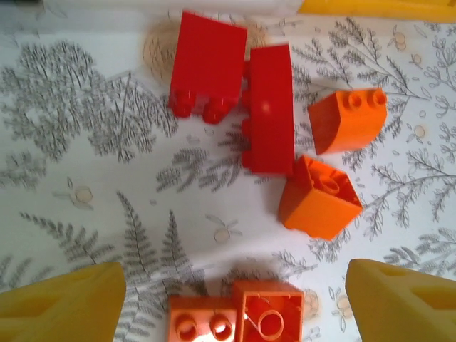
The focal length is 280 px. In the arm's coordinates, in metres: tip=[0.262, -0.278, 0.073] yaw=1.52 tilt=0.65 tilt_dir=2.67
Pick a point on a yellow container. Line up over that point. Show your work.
Yellow container: at (439, 11)
Spot straight below the gripper: (203, 249)
Offset right in the picture ≈ 0.140 m
Offset up in the picture ≈ 0.139 m
Picture right, in the arm's axes = (cos(yaw), sin(yaw)) = (cos(1.52), sin(1.52)) = (0.051, 0.999)
Picture up, in the arm's axes = (-sin(yaw), cos(yaw)) = (-0.999, 0.051)
Move = offset right × picture right + offset up × picture up = 0.140 × (0.051, 0.999) + 0.139 × (-0.999, 0.051) = (-0.132, 0.147) m
New position = tip + move = (0.262, -0.278) + (-0.132, 0.147) = (0.130, -0.131) m
Length of the move = √((-0.132)² + 0.147²) = 0.198 m
Lined up to begin with (within 0.02 m)? 0.198 ≥ 0.02, so no
